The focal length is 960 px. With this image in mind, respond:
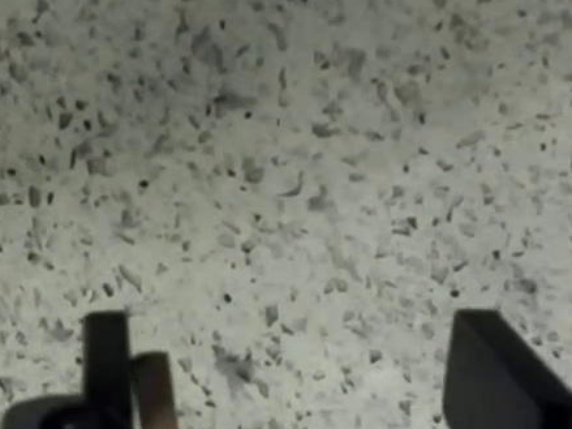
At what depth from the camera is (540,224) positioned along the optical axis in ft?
0.81

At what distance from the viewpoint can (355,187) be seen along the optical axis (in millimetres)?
242

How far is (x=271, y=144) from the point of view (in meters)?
0.24

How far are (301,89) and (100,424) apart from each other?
0.14 metres

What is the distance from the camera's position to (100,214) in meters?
0.23

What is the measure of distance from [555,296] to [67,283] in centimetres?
12.0

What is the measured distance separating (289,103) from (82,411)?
13.3cm

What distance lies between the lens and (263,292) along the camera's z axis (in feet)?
0.78

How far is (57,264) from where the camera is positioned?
23.2 cm

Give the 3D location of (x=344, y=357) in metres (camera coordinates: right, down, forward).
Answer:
(0.014, 0.036, 0.241)

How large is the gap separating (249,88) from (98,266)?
0.06 m

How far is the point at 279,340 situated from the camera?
0.24 meters

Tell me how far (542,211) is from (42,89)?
0.13m

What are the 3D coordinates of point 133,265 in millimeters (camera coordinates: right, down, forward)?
(-38, 13, 235)

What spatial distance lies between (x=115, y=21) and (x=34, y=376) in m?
0.09

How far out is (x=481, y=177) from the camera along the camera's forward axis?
24.7 centimetres

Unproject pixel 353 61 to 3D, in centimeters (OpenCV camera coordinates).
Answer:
(1.6, -3.7, 24.3)

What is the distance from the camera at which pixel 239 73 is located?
0.784ft
